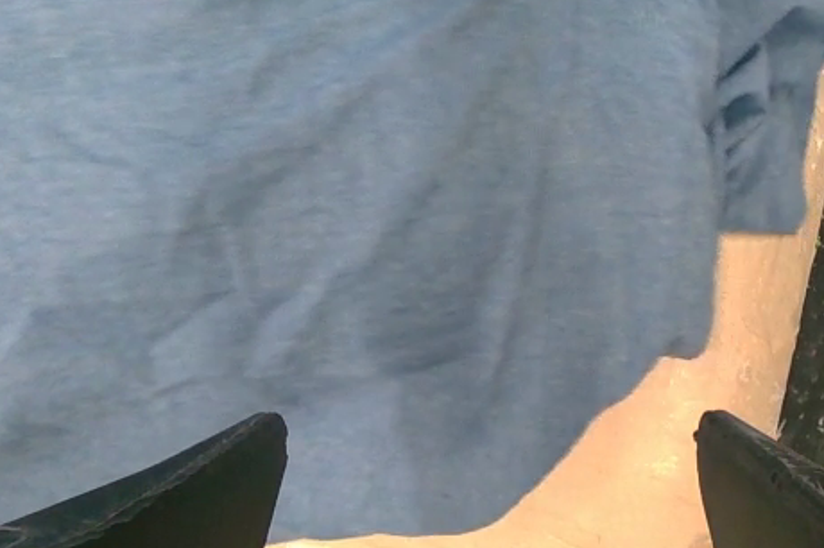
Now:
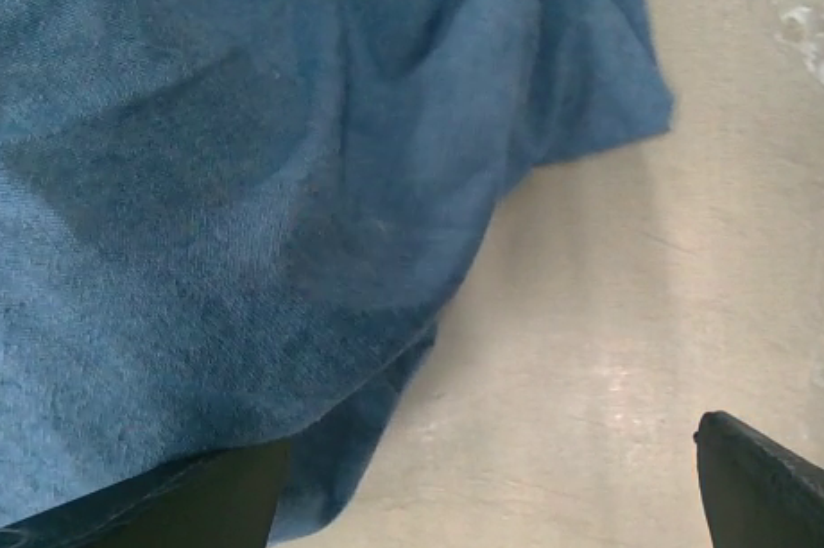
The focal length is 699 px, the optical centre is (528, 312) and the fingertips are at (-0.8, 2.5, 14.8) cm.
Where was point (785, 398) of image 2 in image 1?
[714, 388]
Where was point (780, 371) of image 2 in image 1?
[714, 362]
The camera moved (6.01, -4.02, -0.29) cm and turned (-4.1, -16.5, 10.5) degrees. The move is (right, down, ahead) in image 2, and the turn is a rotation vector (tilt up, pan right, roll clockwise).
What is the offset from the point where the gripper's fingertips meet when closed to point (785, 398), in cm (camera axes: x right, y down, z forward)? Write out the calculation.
In image 1: (714, 388)
Lens distortion: small
Corrected for the turn = (714, 388) rotated by (4.1, 16.5, -10.5) degrees = (960, 285)
Parallax in x = 960 − 785 = 175 px
Pixels from centre = 960 − 528 = 432 px
Depth = (focal length × move right − pixels from centre × move ahead) / parallax = (699 × 6.01 − 432 × (-0.29)) / 175 = (4200.99 − (-125.28)) / 175 = 4326.27 / 175 = 24.7 cm
Right of the camera = (x − centre x) × depth / focal length = (785 − 528) × 24.7 / 699 = 9.1 cm
Down from the camera = (y − centre y) × depth / focal length = (398 − 312) × 24.7 / 699 = 3.0 cm
Offset = (right, down, depth) − fingertips = (9.1, 3.0, 24.7) − (-0.8, 2.5, 14.8) = (9.9, 0.5, 9.9) cm
Between the fingers? no
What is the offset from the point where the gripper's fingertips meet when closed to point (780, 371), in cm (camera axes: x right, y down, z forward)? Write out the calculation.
In image 1: (714, 362)
Lens distortion: small
Corrected for the turn = (714, 362) rotated by (4.1, 16.5, -10.5) degrees = (956, 256)
Parallax in x = 956 − 780 = 176 px
Pixels from centre = 956 − 528 = 428 px
Depth = (focal length × move right − pixels from centre × move ahead) / parallax = (699 × 6.01 − 428 × (-0.29)) / 176 = (4200.99 − (-124.12)) / 176 = 4325.11 / 176 = 24.6 cm
Right of the camera = (x − centre x) × depth / focal length = (780 − 528) × 24.6 / 699 = 8.9 cm
Down from the camera = (y − centre y) × depth / focal length = (371 − 312) × 24.6 / 699 = 2.1 cm
Offset = (right, down, depth) − fingertips = (8.9, 2.1, 24.6) − (-0.8, 2.5, 14.8) = (9.7, -0.4, 9.8) cm
Between the fingers? no
